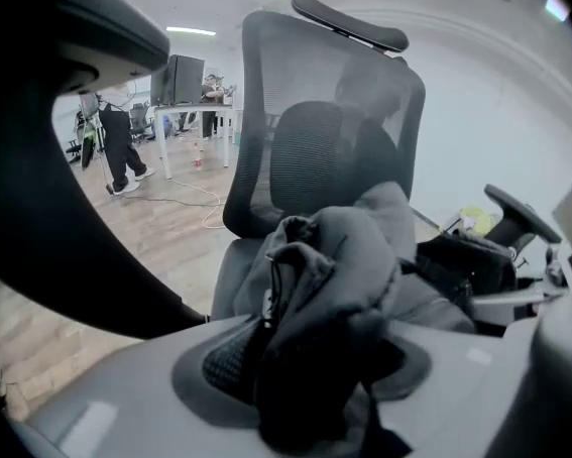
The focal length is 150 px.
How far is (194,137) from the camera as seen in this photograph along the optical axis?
356.5 centimetres

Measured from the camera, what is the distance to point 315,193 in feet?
1.045

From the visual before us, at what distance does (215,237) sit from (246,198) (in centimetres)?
71.2

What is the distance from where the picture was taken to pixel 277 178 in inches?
11.59

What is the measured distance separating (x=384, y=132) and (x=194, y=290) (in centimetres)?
90.3

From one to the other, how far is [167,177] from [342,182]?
74.77 inches

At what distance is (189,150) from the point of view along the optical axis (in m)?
2.527

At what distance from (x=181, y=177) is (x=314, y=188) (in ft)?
6.047

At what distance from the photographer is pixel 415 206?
1.881 metres

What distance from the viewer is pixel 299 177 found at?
0.987 feet

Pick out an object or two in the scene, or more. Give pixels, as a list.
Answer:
- bag (326,283)

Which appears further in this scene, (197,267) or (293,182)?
(197,267)

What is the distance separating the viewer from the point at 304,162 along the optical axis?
291 mm

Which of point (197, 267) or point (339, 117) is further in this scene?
point (197, 267)

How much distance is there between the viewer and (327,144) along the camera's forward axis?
0.285 meters

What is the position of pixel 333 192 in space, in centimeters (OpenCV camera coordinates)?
(10.4, -8.2, 32.2)

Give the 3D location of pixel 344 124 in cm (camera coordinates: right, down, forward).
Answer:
(12.0, -22.5, 27.7)

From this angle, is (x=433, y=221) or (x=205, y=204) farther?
(x=433, y=221)
